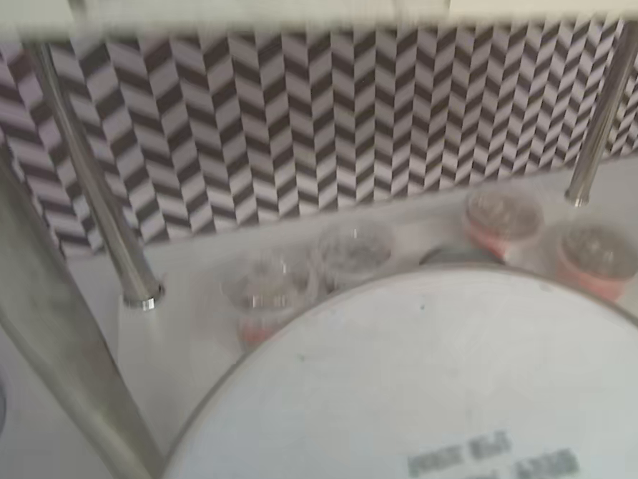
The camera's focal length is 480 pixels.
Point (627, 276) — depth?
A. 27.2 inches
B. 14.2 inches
B.

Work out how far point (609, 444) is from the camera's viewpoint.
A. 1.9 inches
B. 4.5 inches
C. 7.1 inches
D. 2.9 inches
D.

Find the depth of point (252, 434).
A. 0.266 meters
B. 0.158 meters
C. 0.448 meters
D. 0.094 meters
D.

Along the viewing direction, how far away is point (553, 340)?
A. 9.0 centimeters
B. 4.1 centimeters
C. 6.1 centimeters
A.

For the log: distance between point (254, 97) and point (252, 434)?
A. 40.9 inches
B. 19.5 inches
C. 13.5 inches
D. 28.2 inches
B.

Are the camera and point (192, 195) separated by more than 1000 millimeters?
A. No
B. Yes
A.

